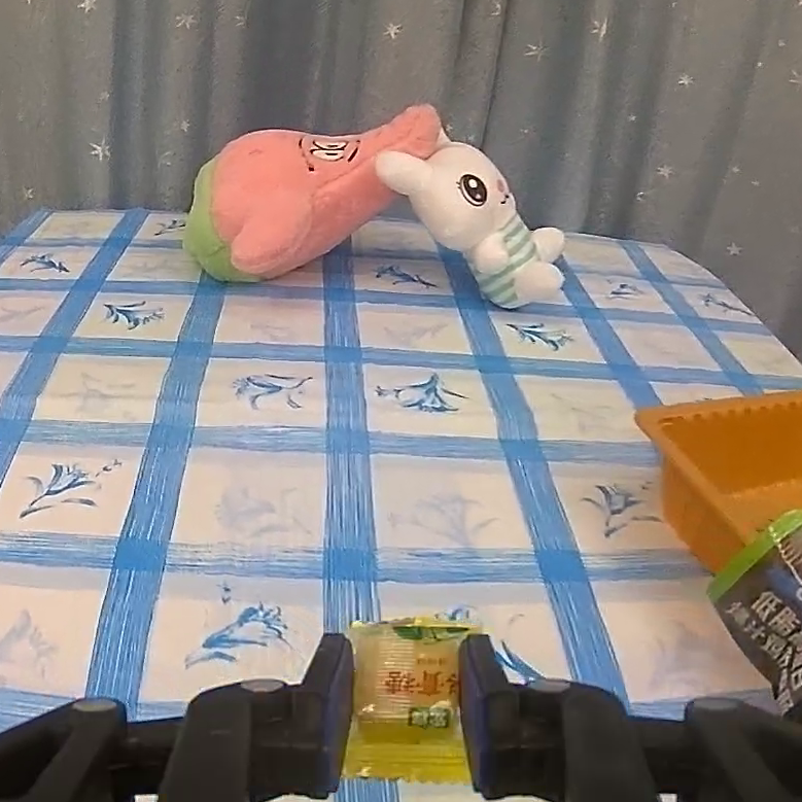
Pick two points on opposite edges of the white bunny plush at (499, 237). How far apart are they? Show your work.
True size ≈ 16.4 cm
Edges: (428, 158), (553, 297)
Size in pixels = sqrt((553 - 428)^2 + (297 - 158)^2) = 187 px
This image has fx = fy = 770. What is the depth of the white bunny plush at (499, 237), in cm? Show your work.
Distance from the camera = focal length * true size / size in pixels = 770 * 16.4 / 187 = 67.5 cm
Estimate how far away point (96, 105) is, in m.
0.764
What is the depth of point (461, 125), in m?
0.837
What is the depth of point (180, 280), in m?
0.674
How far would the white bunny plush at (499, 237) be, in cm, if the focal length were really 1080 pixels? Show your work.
Distance from the camera = focal length * true size / size in pixels = 1080 * 16.4 / 187 = 94.7 cm
